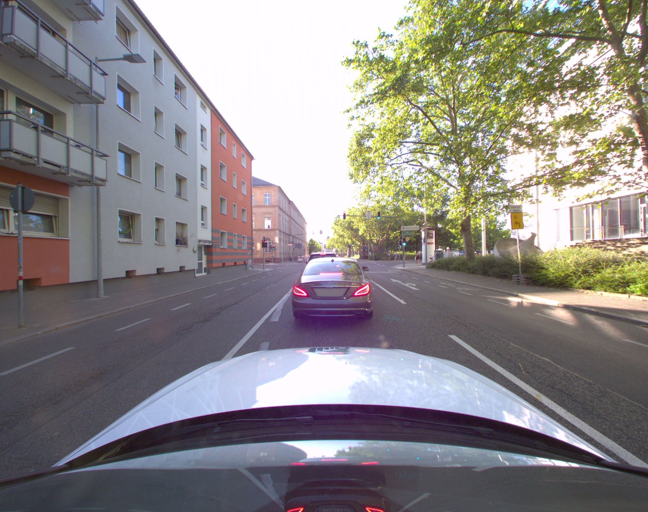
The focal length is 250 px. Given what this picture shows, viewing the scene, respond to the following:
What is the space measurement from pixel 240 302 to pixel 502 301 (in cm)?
844

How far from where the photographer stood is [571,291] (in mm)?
8613

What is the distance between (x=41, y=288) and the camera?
25.2 ft

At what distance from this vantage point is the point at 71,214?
8.34m

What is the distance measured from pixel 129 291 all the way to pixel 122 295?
118 cm

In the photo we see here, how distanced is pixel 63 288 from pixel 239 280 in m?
8.53

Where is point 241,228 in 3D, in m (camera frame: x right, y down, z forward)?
(-8.04, -2.65, 24.42)

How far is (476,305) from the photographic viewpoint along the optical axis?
7315mm

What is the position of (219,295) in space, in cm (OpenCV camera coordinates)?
(-413, 154, 1000)

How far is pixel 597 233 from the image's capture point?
21027 millimetres

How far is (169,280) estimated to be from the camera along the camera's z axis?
13746 millimetres

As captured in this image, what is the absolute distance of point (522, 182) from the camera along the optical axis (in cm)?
1549

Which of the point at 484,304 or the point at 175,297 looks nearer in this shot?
the point at 484,304

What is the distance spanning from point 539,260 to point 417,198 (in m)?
37.7

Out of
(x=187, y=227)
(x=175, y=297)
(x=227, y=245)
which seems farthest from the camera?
(x=227, y=245)

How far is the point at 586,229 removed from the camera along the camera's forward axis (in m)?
18.4

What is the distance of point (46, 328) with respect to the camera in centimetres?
567

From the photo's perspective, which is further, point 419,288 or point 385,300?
point 419,288

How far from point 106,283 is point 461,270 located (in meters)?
19.1

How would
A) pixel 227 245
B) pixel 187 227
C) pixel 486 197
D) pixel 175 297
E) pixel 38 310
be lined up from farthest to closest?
pixel 227 245 → pixel 486 197 → pixel 187 227 → pixel 175 297 → pixel 38 310

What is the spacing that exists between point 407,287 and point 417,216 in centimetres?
4770

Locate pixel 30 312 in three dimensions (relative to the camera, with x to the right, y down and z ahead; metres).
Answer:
(-8.06, 1.52, 6.96)

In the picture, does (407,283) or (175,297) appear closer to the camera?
(175,297)
